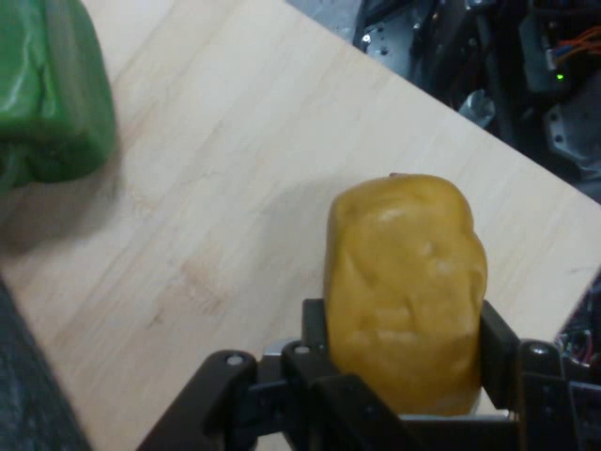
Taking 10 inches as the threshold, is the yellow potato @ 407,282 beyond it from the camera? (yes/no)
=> no
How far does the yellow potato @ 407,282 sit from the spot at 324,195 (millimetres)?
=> approx 96 millimetres
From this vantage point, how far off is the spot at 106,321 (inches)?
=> About 9.3 inches.
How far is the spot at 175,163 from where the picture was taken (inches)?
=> The depth is 9.7 inches.
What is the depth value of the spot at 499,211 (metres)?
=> Close to 0.241 metres.
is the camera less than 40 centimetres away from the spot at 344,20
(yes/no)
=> no
